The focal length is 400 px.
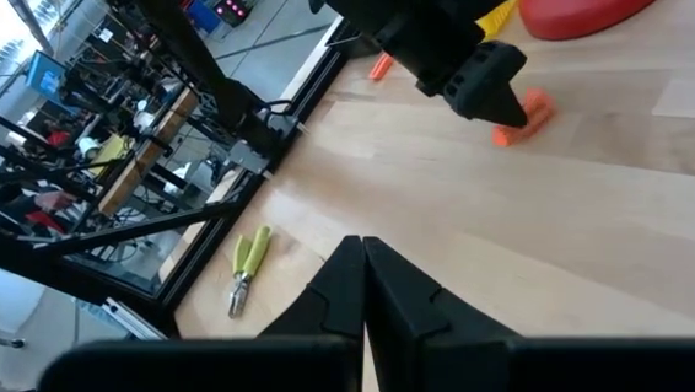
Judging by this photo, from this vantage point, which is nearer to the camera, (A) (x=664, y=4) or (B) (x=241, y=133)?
(A) (x=664, y=4)

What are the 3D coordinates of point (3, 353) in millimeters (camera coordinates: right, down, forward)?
(-4038, 1845, 4488)

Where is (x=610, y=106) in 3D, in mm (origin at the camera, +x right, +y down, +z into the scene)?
(224, -77, 347)

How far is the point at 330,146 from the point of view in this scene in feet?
2.077

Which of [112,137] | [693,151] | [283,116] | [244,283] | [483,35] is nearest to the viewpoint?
[693,151]

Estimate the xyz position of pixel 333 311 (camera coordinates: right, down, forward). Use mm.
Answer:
(-2, 19, 66)

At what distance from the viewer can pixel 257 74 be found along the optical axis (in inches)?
167.20

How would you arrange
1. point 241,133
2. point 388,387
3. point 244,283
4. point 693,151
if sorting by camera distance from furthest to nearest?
1. point 241,133
2. point 244,283
3. point 693,151
4. point 388,387

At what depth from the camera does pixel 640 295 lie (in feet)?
0.861

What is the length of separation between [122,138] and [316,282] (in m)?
2.304

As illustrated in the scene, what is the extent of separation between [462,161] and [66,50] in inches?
208.67

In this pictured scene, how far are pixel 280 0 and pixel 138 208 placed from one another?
4.357 meters

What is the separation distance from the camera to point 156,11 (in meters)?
0.460

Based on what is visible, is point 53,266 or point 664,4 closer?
point 664,4

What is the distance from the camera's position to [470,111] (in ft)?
0.954

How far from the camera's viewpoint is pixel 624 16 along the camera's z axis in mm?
382

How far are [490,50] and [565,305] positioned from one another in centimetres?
18.9

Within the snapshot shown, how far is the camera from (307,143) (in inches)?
27.24

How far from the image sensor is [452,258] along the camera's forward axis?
371 mm

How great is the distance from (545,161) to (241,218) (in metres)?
0.511

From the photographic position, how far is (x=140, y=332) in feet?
1.998

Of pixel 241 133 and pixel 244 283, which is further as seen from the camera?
pixel 241 133

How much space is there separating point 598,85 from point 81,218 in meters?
2.052
